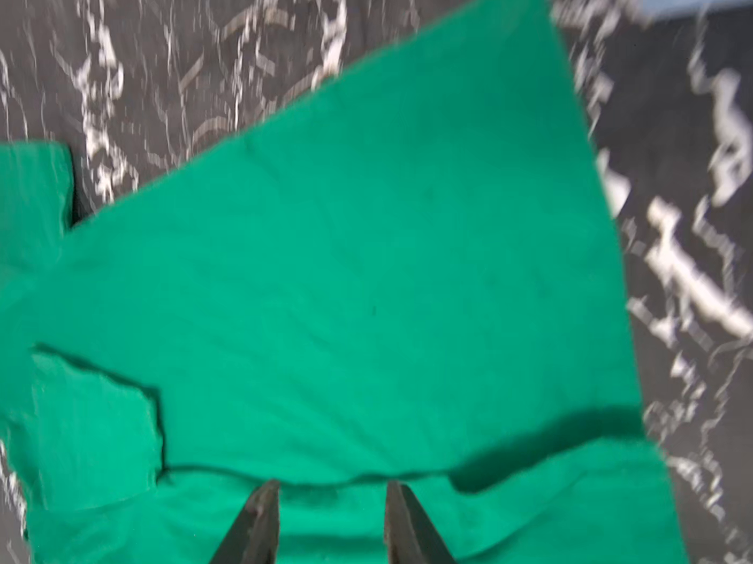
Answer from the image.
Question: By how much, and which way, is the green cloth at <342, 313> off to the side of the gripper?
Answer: To line the gripper up with the green cloth at <342, 313>, it needs to move 0.5 centimetres right.

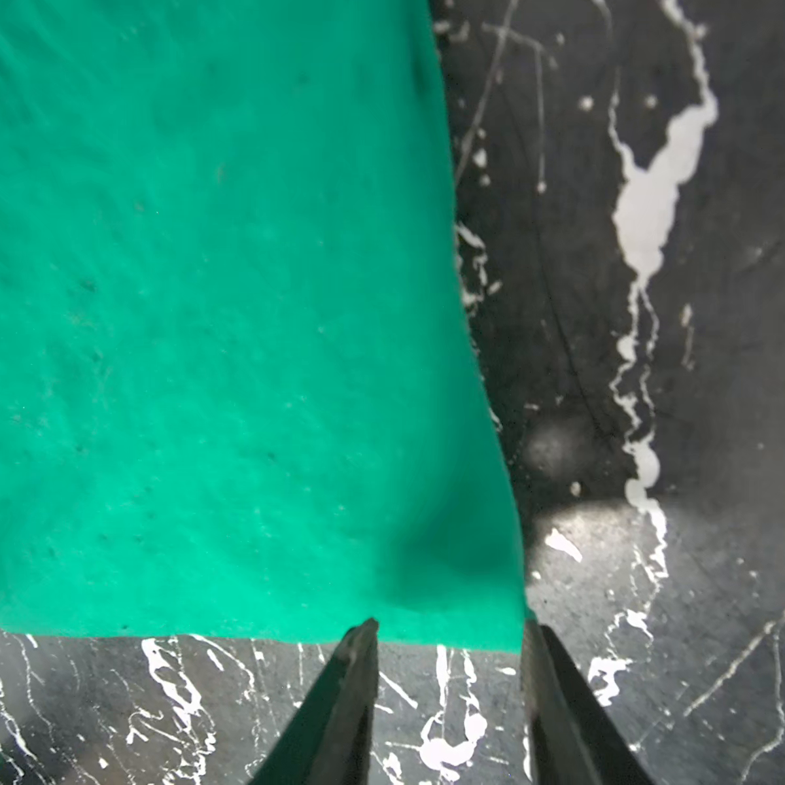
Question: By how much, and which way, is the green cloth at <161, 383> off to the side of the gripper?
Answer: To line the gripper up with the green cloth at <161, 383>, it needs to move 7.9 centimetres left.

